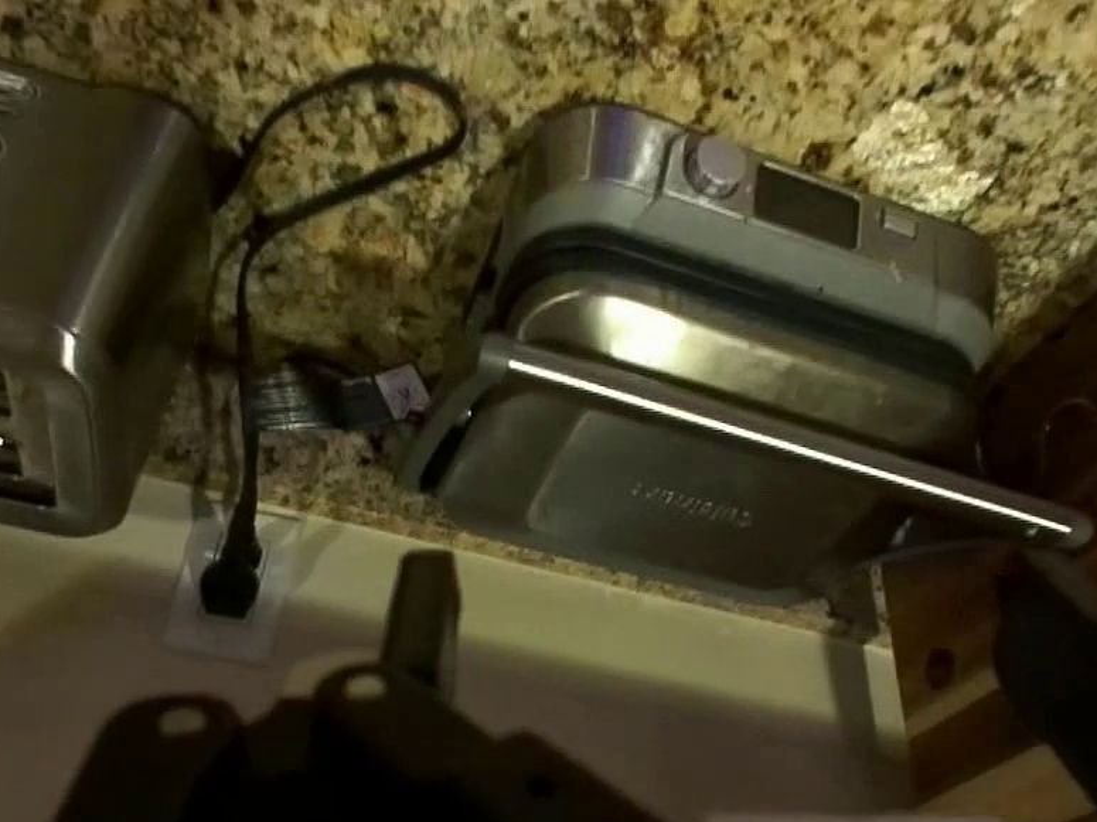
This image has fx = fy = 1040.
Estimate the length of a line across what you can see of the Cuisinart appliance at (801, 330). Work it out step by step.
Physical size ≈ 26.6 cm
Endpoints: (712, 589), (849, 191)
Apparent size = sqrt((849 - 712)^2 + (589 - 191)^2) = 421 px
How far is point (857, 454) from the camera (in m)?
0.525
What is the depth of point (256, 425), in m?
0.622
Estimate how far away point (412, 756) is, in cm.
10.0
